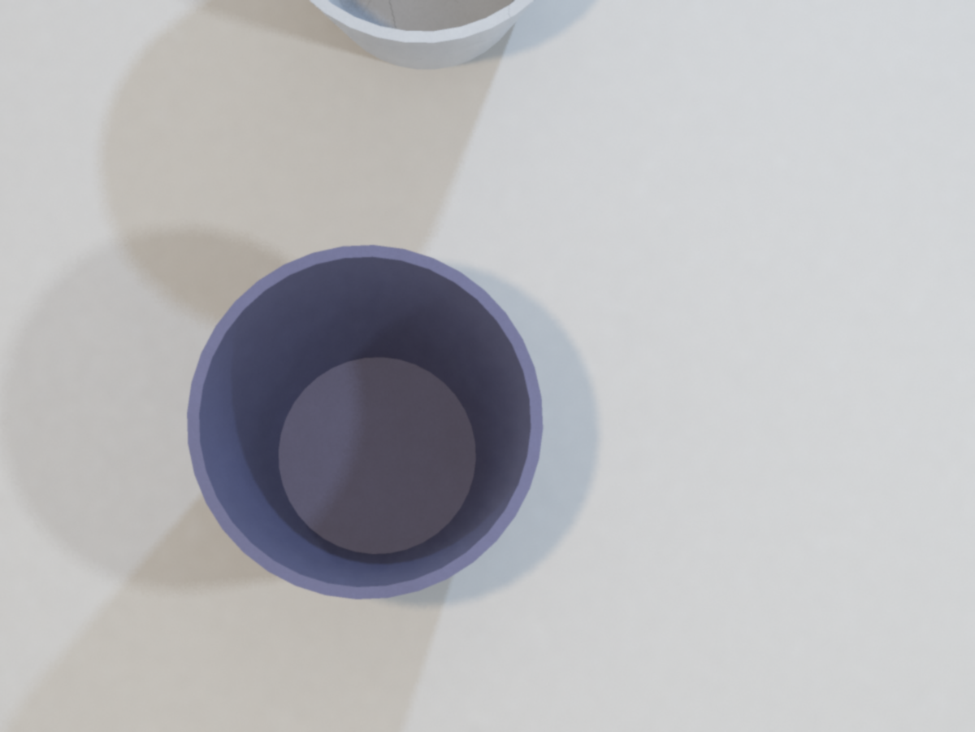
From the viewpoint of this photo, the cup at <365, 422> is seventy-three centimetres away.
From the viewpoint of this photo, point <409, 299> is sixty-eight centimetres away.
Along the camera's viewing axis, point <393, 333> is seventy-one centimetres out.
